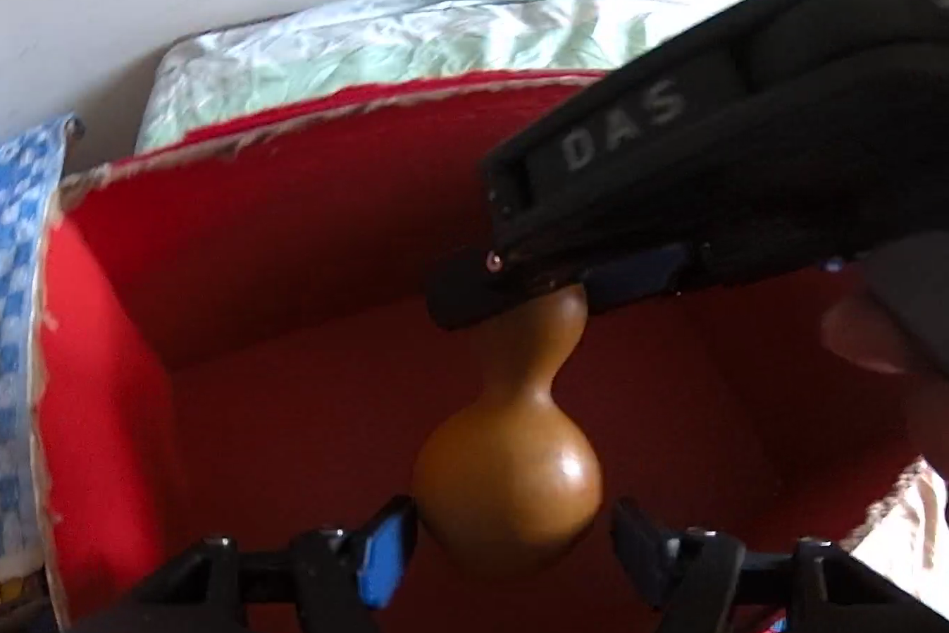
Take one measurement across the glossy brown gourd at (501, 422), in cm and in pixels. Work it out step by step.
Physical size ≈ 6.6 cm
Edge pixels: (491, 320), (516, 571)
Apparent size = √((516 - 491)² + (571 - 320)²) = 252 px
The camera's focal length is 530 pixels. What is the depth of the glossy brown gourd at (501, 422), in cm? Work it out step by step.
Distance from the camera = focal length × physical size / apparent size = 530 × 6.6 / 252 = 13.9 cm
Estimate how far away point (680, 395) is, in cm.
27.6
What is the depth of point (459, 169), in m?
0.20
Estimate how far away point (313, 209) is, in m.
0.18
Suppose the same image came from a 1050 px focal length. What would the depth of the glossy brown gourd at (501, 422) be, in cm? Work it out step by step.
Distance from the camera = focal length × physical size / apparent size = 1050 × 6.6 / 252 = 27.5 cm
